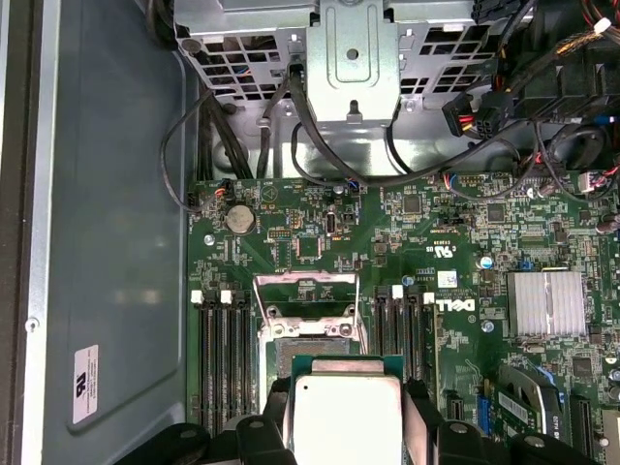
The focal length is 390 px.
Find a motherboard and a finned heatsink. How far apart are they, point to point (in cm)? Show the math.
Motherboard: at (320, 223), depth ≈ 27.6 cm
Finned heatsink: at (546, 301), depth ≈ 25.1 cm
Offset in the image plane ≈ 15.8 cm
Depth offset = 27.6 - 25.1 = 2.5 cm
Straight-line distance = √(offset in the image plane² + depth offset²) = √(15.8² + 2.5²) = 16.0 cm
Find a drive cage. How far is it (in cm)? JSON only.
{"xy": [349, 59], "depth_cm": 20.0}
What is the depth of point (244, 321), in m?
0.270
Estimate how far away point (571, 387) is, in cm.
25.7
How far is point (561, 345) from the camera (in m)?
0.259
